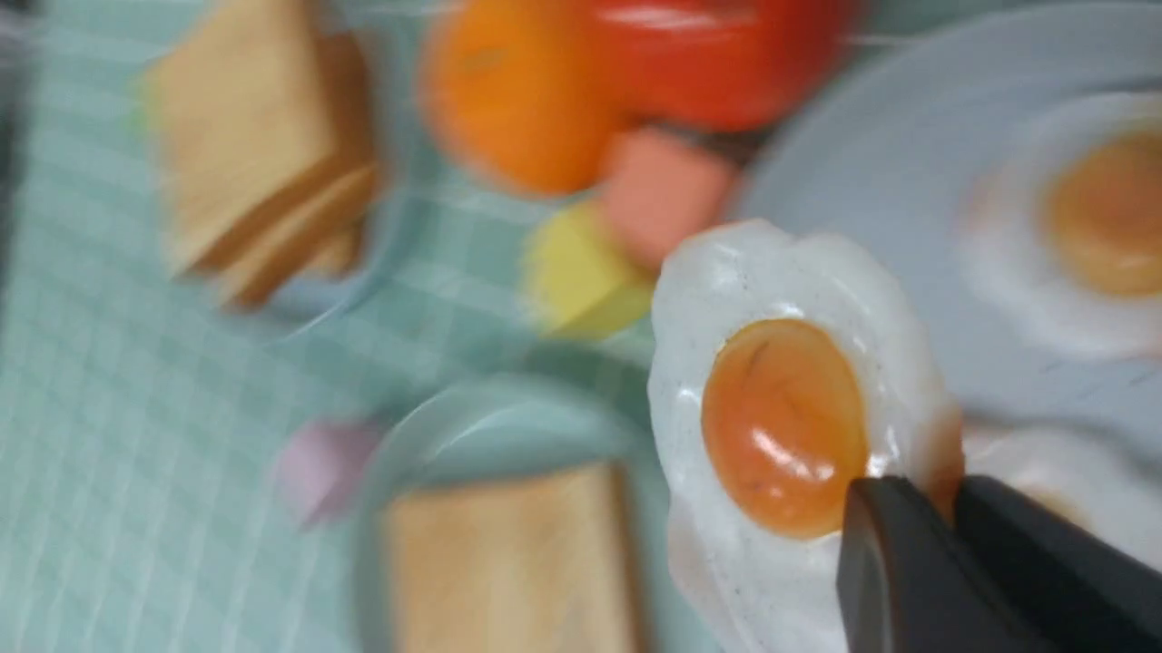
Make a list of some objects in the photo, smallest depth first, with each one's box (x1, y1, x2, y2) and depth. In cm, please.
1. red tomato: [582, 0, 858, 132], 21.6 cm
2. gray plate: [736, 4, 1162, 457], 24.3 cm
3. pink block: [598, 127, 738, 270], 25.4 cm
4. orange fruit: [420, 0, 626, 195], 26.1 cm
5. yellow block: [525, 201, 655, 339], 27.1 cm
6. bread slice: [380, 465, 643, 653], 30.1 cm
7. light blue plate: [353, 375, 718, 653], 33.5 cm
8. pink block: [274, 423, 380, 527], 35.6 cm
9. bread slice: [147, 0, 350, 273], 36.3 cm
10. bread slice: [222, 34, 386, 310], 37.4 cm
11. bread slice: [304, 219, 366, 280], 37.8 cm
12. gray plate: [199, 0, 420, 340], 41.1 cm

